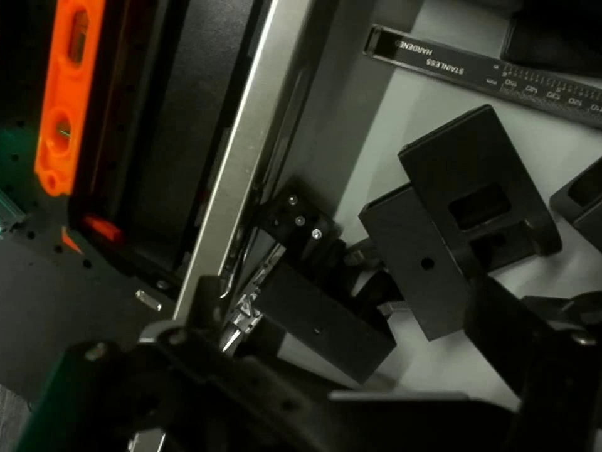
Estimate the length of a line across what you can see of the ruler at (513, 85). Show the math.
Physical span ≈ 1.7 cm
Endpoints: (509, 100), (519, 66)
Span in the image = sqrt((519 - 509)^2 + (100 - 66)^2) = 35 px
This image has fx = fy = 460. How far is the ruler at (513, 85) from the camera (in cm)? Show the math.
Depth = focal length * physical span / span in the image = 460 * 1.7 / 35 = 22.3 cm
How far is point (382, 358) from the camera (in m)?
0.24
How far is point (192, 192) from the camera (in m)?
0.30
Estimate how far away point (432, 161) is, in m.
0.22
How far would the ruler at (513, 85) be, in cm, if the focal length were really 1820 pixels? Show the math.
Depth = focal length * physical span / span in the image = 1820 * 1.7 / 35 = 88.4 cm
